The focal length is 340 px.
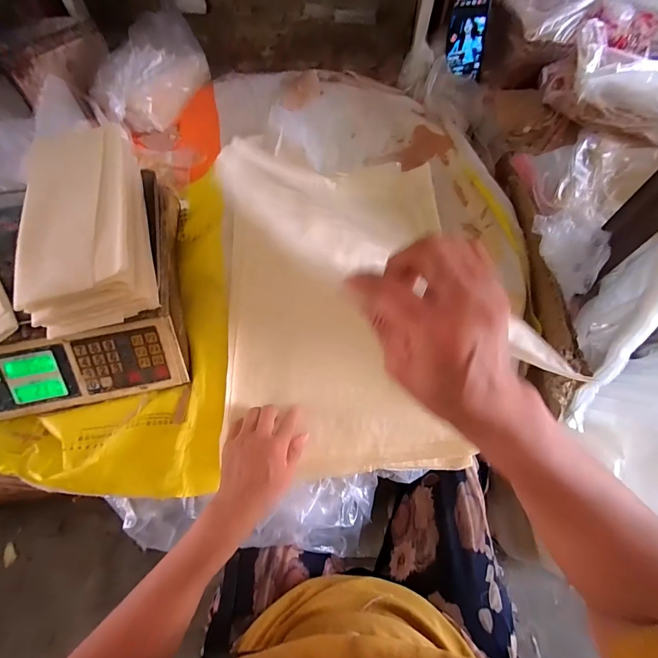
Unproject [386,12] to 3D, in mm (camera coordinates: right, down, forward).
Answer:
(164, -896, 959)

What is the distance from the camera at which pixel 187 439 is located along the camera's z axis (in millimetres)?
439

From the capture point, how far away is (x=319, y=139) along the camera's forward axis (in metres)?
0.682

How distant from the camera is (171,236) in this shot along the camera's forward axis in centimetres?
51.3

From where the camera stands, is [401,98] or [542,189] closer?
[542,189]

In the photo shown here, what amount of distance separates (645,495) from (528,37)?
880 mm

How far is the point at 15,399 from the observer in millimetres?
440

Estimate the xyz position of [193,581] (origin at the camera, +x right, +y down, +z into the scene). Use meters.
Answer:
(-0.126, 0.236, 0.316)

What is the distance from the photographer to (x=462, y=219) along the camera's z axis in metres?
0.625

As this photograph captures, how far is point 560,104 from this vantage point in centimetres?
61.3

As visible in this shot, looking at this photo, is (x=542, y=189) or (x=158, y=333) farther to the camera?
(x=542, y=189)

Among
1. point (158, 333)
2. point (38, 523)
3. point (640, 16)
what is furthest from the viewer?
point (38, 523)

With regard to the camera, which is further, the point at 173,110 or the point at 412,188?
the point at 173,110

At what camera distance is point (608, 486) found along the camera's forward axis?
0.216 meters

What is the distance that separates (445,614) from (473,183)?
0.683 meters

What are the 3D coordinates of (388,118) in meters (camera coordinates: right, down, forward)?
(0.126, -0.441, 0.712)

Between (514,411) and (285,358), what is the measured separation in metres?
0.334

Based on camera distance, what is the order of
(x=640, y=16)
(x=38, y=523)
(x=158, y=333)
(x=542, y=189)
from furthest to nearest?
(x=38, y=523) > (x=640, y=16) > (x=542, y=189) > (x=158, y=333)

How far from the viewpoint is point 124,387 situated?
454 millimetres

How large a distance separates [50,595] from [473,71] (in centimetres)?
155.0

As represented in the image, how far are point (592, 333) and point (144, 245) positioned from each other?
561 mm

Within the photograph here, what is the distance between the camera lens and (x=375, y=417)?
0.451m

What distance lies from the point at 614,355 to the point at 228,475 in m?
0.455
